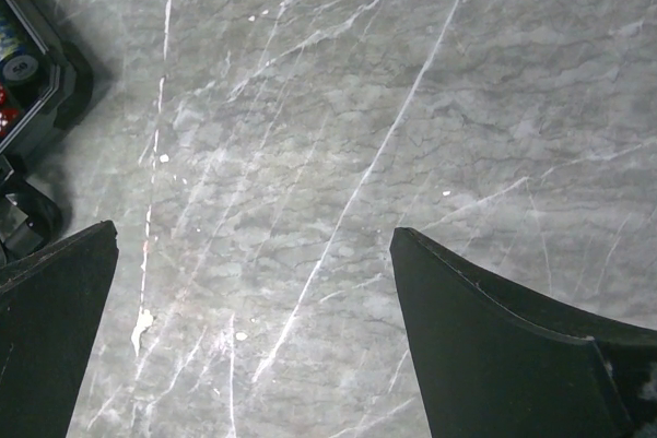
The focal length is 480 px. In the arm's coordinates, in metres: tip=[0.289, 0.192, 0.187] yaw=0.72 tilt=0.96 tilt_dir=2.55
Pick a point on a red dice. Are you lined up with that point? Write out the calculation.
Red dice: at (4, 117)
Spot straight below the gripper: (355, 214)
Error right in the image ≈ -0.274 m
Error up in the image ≈ 0.076 m
Image right, in the arm's axes = (cos(yaw), sin(yaw)) = (cos(0.72), sin(0.72)) = (0.752, 0.659)
Image up, in the arm's axes = (-sin(yaw), cos(yaw)) = (-0.659, 0.752)
Move = error right × image right + error up × image up = -0.274 × (0.752, 0.659) + 0.076 × (-0.659, 0.752) = (-0.256, -0.123) m
Target = tip + move = (0.289, 0.192) + (-0.256, -0.123) = (0.033, 0.069) m
Distance to move = √((-0.256)² + (-0.123)²) = 0.284 m
Lined up (within 0.02 m)? 0.284 ≥ 0.02, so no
